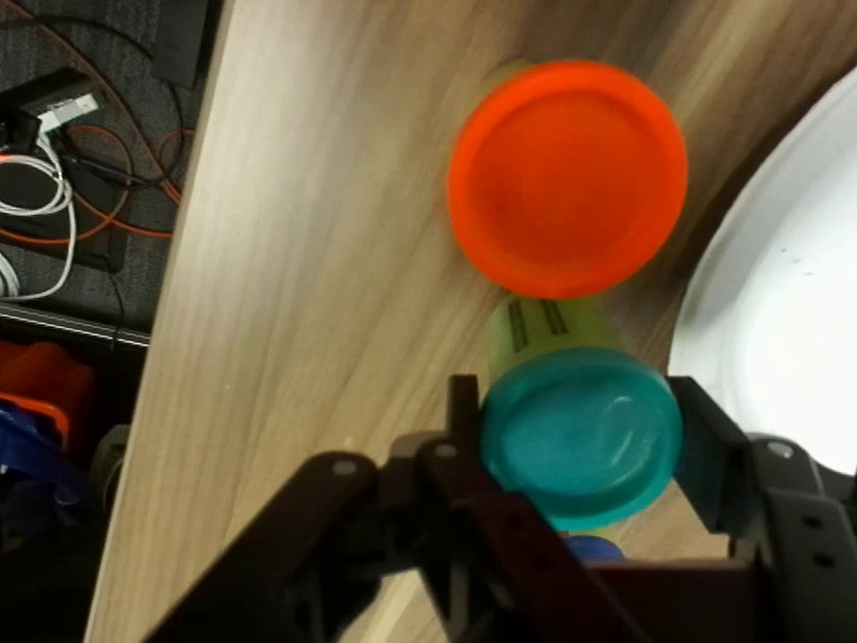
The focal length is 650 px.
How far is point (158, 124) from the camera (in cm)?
120.4
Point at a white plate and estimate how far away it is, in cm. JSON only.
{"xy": [853, 297], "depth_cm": 21.9}
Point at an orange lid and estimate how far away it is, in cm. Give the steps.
Pixel: (568, 177)
Edge pixels: (492, 279), (639, 82)
Size in the image = sqrt((639 - 492)^2 + (279 - 82)^2) = 246 px
True size ≈ 5.0 cm
Depth = focal length * true size / size in the image = 650 * 5.0 / 246 = 13.2 cm
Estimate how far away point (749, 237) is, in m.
0.19
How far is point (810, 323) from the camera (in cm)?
22.3
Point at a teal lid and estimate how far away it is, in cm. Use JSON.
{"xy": [579, 409], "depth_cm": 15.1}
